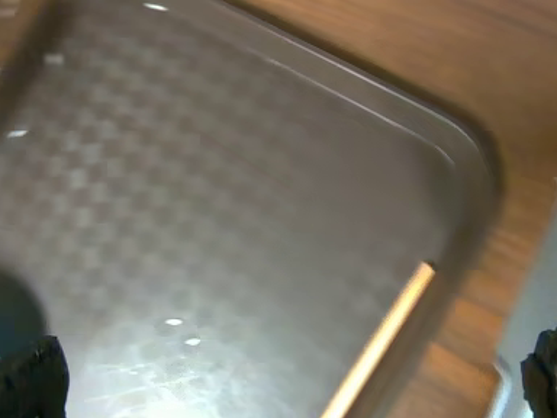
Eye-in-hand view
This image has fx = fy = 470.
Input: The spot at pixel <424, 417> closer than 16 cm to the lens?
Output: no
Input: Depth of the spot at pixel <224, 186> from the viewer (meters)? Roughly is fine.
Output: Estimated at 0.27 m.
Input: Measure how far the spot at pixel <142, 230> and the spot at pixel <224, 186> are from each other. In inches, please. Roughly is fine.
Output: They're about 2 in apart.
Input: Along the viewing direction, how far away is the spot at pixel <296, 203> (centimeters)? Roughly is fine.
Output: 26 cm, roughly.
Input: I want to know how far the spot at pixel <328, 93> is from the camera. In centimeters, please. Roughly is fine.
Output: I'd estimate 26 cm.
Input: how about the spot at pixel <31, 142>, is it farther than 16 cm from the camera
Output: yes
